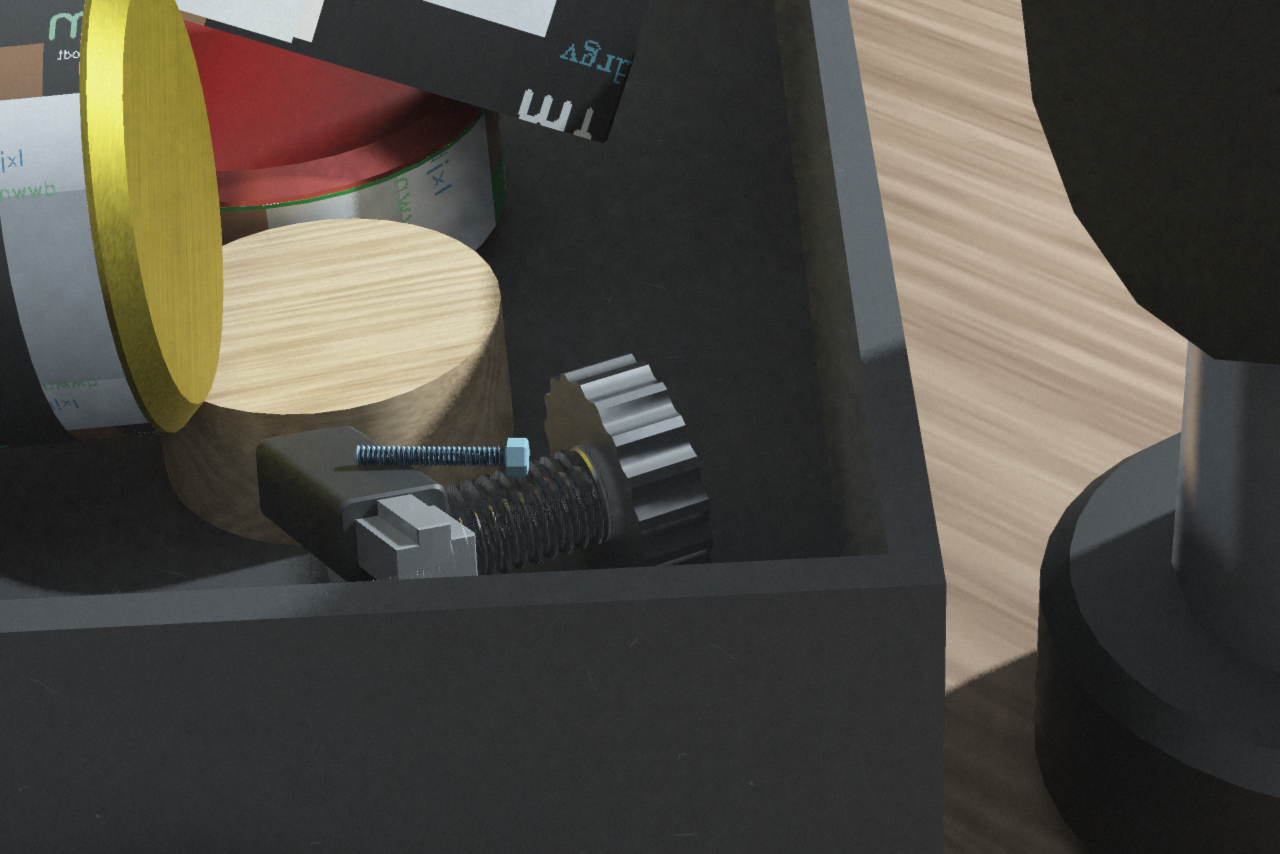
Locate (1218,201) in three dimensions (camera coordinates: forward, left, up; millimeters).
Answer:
(305, -66, 26)

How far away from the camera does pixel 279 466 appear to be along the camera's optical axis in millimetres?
385

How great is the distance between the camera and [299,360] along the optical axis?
433 millimetres

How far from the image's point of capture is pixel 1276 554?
13.35 inches

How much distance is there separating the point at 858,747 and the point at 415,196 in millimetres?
192

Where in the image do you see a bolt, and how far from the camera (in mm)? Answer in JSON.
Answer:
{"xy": [427, 456], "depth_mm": 376}

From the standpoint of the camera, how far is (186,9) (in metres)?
0.450

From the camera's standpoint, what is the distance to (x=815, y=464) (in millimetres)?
446

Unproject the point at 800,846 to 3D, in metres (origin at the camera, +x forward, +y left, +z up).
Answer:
(0.328, -0.020, -0.052)

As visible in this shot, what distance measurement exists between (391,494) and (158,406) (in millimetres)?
47

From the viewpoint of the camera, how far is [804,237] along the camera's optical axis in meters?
0.495

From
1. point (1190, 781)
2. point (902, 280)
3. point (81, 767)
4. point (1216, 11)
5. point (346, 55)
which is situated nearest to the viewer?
point (1216, 11)

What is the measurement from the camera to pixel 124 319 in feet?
1.238

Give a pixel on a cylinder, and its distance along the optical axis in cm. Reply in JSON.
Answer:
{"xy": [344, 358], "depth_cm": 43.3}

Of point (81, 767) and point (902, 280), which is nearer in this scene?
point (81, 767)

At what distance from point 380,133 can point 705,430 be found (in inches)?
3.18

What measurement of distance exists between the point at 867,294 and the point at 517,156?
19.5 cm

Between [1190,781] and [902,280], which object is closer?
[1190,781]

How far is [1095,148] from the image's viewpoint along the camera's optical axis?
324 millimetres
